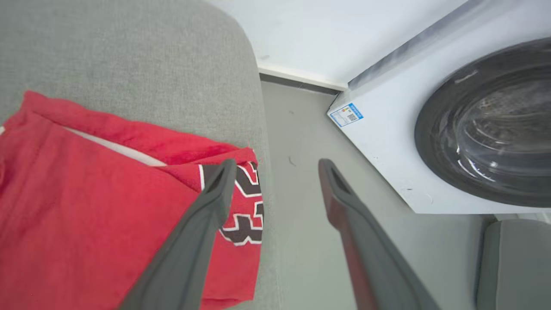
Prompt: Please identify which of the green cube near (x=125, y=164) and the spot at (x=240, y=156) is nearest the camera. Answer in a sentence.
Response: I can't answer that: there isn't a green cube in the photo.

Prompt: At which pixel can you see the floor, and how far away, in centimetres?
Response: (x=309, y=241), 59.9 centimetres

Prompt: What is the depth value of the white washing machine near (x=431, y=129) (centimetres)? Tell me briefly.
Response: Estimated at 61.2 centimetres.

